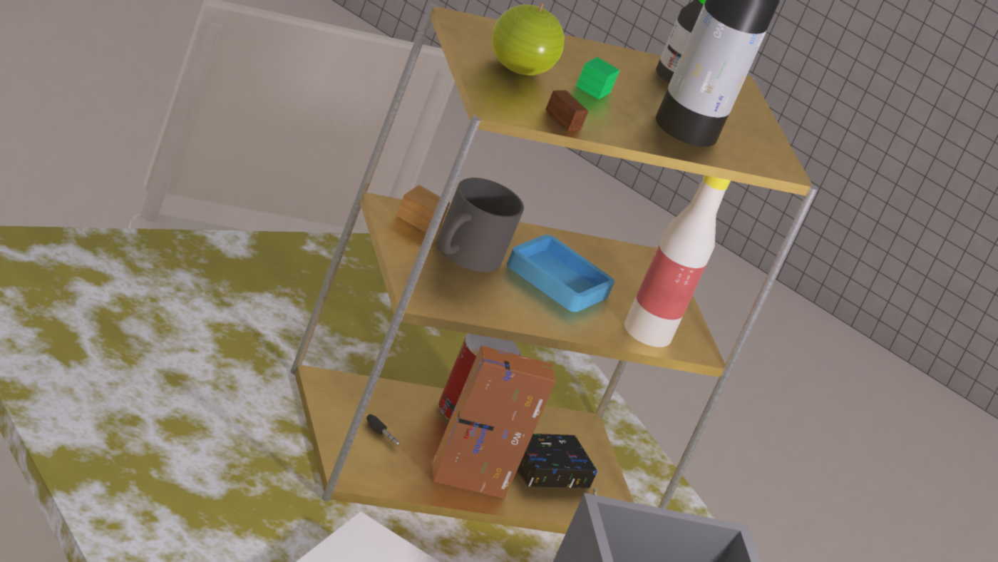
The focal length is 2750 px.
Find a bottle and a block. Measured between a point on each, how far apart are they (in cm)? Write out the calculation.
Bottle: at (676, 267), depth: about 318.4 cm
Block: at (419, 207), depth: about 326.8 cm
Difference across the image: about 30.9 cm
Depth difference = 326.8 - 318.4 = 8.4 cm
Straight-line distance = sqrt(difference across the image^2 + depth difference^2) = sqrt(30.9^2 + 8.4^2) = 32.0 cm
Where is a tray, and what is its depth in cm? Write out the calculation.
Location: (560, 272)
Edge pixels: (520, 244), (600, 301)
Span in pixels = sqrt((600 - 520)^2 + (301 - 244)^2) = 98 px
Actual span: about 11.8 cm
Depth = focal length * actual span / span in pixels = 2750 * 11.8 / 98 = 331.1 cm
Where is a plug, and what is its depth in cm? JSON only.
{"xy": [381, 428], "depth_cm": 336.2}
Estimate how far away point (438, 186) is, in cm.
575.4
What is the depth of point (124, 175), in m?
5.348
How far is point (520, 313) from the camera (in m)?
3.196
